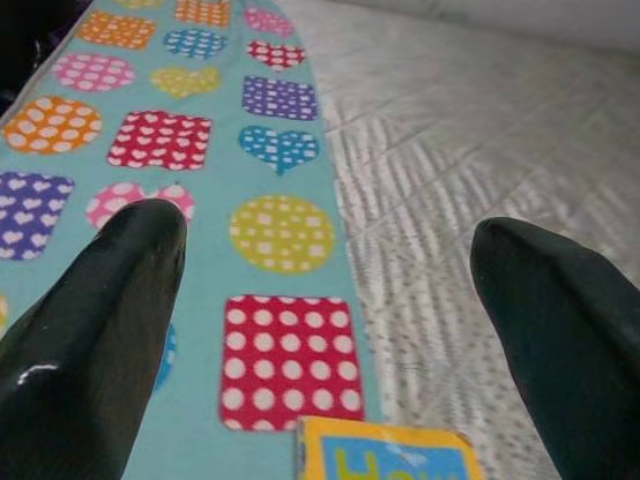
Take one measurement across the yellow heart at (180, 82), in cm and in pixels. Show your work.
Actual size ≈ 11.2 cm
Endpoints: (153, 83), (220, 81)
Apparent size = √((220 - 153)² + (83 - 81)²) = 67 px
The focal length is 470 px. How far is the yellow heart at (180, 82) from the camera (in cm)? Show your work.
Depth = focal length · actual size / apparent size = 470 · 11.2 / 67 = 78.6 cm
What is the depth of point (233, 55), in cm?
89.7
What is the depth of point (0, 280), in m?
0.449
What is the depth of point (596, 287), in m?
0.067
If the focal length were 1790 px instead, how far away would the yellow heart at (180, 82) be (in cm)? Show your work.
Depth = focal length · actual size / apparent size = 1790 · 11.2 / 67 = 299.2 cm
